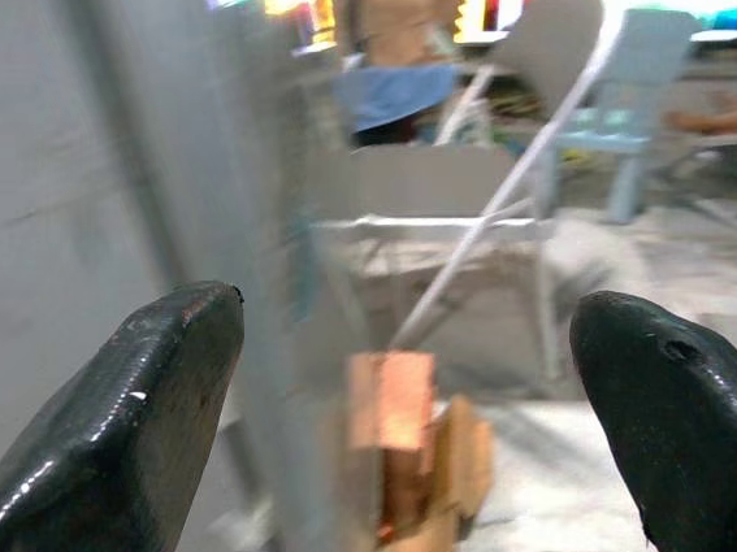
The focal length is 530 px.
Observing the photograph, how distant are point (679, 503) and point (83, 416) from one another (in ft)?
0.252

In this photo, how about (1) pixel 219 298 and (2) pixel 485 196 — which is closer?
(1) pixel 219 298

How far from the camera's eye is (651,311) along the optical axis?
0.085m

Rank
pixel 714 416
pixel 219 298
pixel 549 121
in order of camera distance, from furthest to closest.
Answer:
pixel 549 121 > pixel 219 298 > pixel 714 416

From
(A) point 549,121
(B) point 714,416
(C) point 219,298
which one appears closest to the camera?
(B) point 714,416

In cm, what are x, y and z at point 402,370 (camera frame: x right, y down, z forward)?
(5.7, 16.1, 89.7)

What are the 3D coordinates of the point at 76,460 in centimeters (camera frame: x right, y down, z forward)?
(-3.2, 2.0, 5.8)

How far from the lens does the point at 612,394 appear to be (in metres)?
0.089

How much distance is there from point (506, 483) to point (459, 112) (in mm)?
772

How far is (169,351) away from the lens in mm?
71

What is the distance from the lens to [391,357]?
92.0cm

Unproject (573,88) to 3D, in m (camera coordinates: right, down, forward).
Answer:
(0.307, -0.279, 0.789)

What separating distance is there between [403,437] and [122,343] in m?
0.772

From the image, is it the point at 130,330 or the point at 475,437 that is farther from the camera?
the point at 475,437

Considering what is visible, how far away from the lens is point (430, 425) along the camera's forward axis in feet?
2.893

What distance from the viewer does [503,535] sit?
0.853 metres

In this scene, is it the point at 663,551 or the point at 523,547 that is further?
the point at 523,547

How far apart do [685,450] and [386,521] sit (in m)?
0.877

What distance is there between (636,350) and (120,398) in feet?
0.238

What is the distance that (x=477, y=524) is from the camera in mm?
871

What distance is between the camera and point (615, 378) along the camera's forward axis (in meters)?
0.088

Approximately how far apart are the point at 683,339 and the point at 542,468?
0.967 metres

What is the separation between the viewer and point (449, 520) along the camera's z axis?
2.678ft
